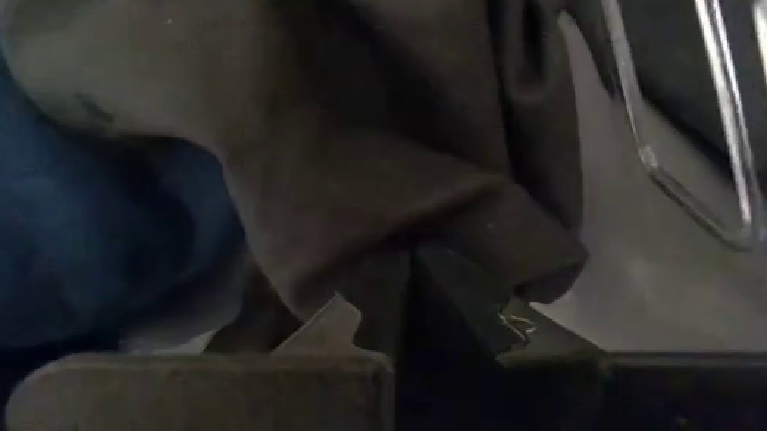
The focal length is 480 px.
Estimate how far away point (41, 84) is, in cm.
12.0
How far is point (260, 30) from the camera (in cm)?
9.8
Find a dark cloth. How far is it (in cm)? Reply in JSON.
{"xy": [322, 36], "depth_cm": 10.2}
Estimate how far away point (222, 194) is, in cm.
14.8
